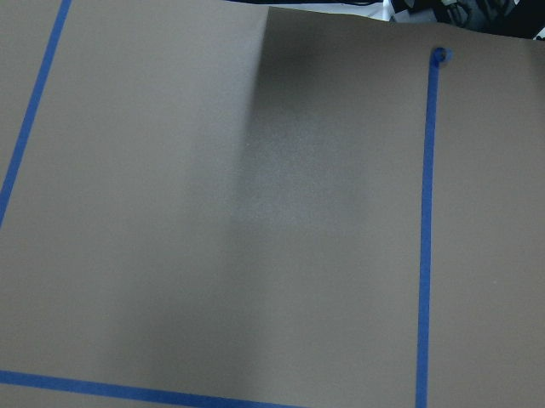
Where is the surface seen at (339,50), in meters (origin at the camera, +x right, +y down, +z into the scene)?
(0.070, -0.164, 0.422)

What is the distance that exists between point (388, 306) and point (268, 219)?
0.14m

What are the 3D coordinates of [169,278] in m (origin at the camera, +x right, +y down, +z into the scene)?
(-0.095, 0.069, 0.356)

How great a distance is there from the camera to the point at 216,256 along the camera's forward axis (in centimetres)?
36.3

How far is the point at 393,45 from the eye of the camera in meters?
0.43

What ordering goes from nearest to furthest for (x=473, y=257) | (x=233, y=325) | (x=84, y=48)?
(x=233, y=325) < (x=473, y=257) < (x=84, y=48)

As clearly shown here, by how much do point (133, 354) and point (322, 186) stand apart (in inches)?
8.96

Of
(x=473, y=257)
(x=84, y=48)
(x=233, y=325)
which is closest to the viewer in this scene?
(x=233, y=325)

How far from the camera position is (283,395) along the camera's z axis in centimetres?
33.5

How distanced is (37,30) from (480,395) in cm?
56.0

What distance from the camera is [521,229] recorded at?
38.0 centimetres

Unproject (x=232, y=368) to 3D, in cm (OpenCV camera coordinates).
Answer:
(-3.6, 14.3, 33.9)

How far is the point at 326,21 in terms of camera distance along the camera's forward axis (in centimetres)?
43.1

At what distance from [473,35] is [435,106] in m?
0.10

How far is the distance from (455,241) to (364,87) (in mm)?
180

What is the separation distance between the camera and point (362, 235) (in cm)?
37.3

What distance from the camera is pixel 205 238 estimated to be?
367 mm

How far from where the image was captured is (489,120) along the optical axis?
0.41 meters

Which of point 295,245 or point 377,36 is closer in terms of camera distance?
point 295,245

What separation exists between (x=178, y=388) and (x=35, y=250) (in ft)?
0.59

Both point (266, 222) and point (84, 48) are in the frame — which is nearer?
point (266, 222)

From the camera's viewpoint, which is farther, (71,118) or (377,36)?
(377,36)

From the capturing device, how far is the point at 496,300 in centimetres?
36.2
